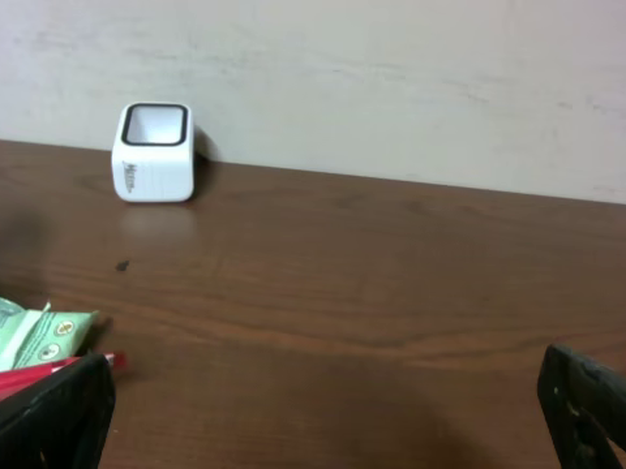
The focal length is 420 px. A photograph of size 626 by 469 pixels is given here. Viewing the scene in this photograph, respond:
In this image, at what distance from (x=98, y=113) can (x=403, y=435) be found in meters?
0.558

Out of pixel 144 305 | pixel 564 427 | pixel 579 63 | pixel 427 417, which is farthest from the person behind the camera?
pixel 579 63

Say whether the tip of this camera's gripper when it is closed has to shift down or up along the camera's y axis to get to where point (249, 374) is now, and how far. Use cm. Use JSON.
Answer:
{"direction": "down", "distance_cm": 6.5}

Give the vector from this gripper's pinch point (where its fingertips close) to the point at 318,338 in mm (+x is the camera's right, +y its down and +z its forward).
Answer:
(4, 48, 243)

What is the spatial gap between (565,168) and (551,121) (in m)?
0.075

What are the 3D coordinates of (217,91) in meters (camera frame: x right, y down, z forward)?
(-0.126, -0.188, 0.556)

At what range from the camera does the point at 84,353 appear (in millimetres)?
305

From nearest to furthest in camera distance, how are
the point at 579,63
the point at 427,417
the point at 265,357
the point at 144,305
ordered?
the point at 427,417 < the point at 265,357 < the point at 144,305 < the point at 579,63

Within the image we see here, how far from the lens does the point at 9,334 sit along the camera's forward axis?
0.278 meters

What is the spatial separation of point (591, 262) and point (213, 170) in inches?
19.11

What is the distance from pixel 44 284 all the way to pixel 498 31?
21.46 inches

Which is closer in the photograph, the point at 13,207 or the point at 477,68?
the point at 13,207

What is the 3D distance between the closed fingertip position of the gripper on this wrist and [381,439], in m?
0.201

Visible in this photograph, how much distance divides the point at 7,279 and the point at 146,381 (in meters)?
0.178

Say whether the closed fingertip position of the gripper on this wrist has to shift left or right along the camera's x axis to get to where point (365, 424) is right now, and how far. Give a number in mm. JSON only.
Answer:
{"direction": "right", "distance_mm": 34}

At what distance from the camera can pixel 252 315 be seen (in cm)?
35.3

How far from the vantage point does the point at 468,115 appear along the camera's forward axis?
547mm

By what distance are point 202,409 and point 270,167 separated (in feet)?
1.309

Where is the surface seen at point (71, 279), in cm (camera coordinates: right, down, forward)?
(-21.2, 3.9, 37.1)

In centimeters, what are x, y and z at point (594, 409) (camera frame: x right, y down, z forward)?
(5.2, 3.2, 7.7)

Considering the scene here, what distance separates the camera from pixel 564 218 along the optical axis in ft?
1.833

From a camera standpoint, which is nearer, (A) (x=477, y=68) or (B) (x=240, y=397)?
(B) (x=240, y=397)

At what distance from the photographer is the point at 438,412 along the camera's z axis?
0.942ft

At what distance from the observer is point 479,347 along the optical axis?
0.344 metres

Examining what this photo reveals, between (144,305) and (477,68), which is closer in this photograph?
(144,305)

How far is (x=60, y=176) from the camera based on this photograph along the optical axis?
1.760ft

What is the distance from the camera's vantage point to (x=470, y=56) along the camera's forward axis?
508 mm
